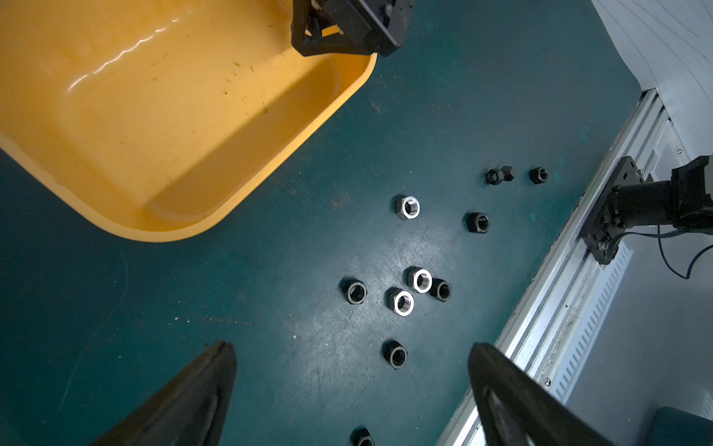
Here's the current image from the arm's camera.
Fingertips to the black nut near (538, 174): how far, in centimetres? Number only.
38.4

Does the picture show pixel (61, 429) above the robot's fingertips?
no

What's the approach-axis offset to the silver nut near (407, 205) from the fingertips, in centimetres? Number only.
19.8

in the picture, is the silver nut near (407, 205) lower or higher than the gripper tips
higher

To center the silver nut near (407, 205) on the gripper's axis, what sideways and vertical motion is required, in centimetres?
6.3 to the right, 3.1 down

